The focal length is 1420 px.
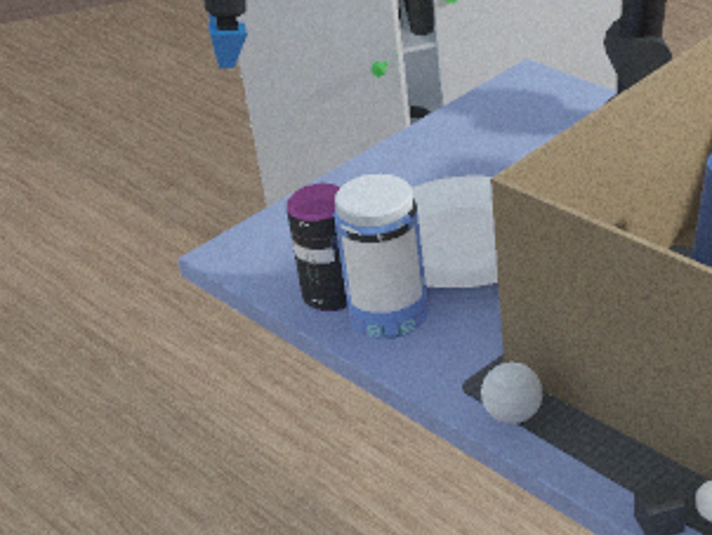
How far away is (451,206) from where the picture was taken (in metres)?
1.617

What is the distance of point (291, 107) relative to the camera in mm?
2671

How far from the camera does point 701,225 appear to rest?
1297mm

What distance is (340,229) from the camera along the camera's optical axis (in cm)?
138.2

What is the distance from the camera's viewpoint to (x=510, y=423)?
51.10 inches

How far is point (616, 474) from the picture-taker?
124.3 cm

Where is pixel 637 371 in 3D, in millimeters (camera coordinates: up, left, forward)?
(-90, -245, 1227)

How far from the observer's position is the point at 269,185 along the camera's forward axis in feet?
9.283

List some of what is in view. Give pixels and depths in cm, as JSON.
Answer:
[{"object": "jar", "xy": [380, 255], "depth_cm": 137.6}, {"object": "can", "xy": [317, 246], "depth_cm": 143.9}]

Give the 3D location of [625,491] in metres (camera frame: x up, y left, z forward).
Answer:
(-0.196, -0.236, 1.229)

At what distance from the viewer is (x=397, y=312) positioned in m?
1.418
